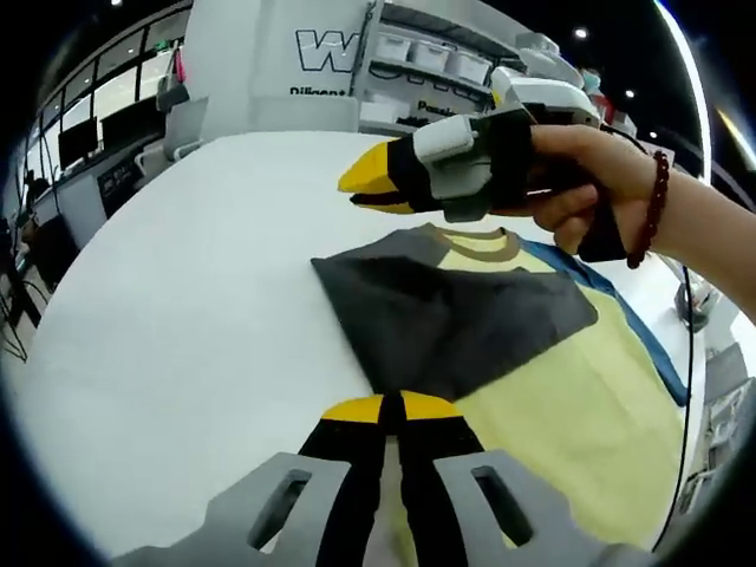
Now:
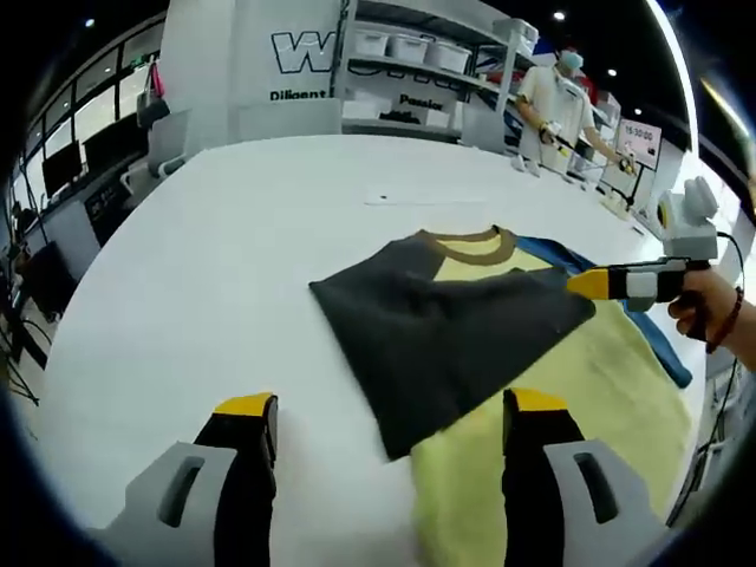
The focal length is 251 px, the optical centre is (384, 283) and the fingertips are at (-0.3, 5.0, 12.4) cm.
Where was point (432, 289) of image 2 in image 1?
[435, 277]
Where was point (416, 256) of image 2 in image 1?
[421, 246]
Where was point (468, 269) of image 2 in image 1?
[472, 263]
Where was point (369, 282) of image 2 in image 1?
[371, 264]
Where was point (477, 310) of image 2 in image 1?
[479, 301]
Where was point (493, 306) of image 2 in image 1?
[495, 300]
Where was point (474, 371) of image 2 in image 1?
[470, 359]
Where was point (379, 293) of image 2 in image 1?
[380, 275]
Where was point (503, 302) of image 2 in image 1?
[505, 298]
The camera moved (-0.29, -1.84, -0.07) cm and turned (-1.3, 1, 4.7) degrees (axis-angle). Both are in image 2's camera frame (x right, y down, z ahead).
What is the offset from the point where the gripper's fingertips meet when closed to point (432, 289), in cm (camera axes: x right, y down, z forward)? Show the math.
In image 1: (435, 277)
Lens distortion: small
Without the rotation = (435, 277) rotated by (1.3, -1, -4.7) degrees = (430, 267)
Parallax in y = 267 - 289 = -22 px
Pixels from centre = 267 - 283 = -16 px
Depth = (focal length * move down - pixels from centre * move ahead) / parallax = (251 * (-1.84) - (-16) * (-0.07)) / (-22) = (-461.84 - 1.12) / (-22) = -462.96 / (-22) = 21.0 cm
Right of the camera = (x - centre x) * depth / focal length = (432 - 384) * 21.0 / 251 = 4.0 cm
Down from the camera = (y - centre y) * depth / focal length = (289 - 283) * 21.0 / 251 = 0.5 cm
From the fingertips = (right, down, depth) - fingertips = (4.0, 0.5, 21.0) - (-0.3, 5.0, 12.4) = (4.3, -4.5, 8.6) cm
Would closing now pinch that exact spot? no
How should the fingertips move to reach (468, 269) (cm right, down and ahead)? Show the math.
In image 1: (472, 263)
Lens distortion: small
Without the rotation = (472, 263) rotated by (1.3, -1, -4.7) degrees = (465, 250)
Parallax in y = 250 - 269 = -19 px
Pixels from centre = 250 - 283 = -33 px
Depth = (focal length * move down - pixels from centre * move ahead) / parallax = (251 * (-1.84) - (-33) * (-0.07)) / (-19) = (-461.84 - 2.31) / (-19) = -464.15 / (-19) = 24.4 cm
Right of the camera: about 8.5 cm
Down from the camera: about -1.4 cm
From the fingertips = (right, down, depth) - fingertips = (8.5, -1.4, 24.4) - (-0.3, 5.0, 12.4) = (8.8, -6.4, 12.0) cm
Would closing now pinch that exact spot? no
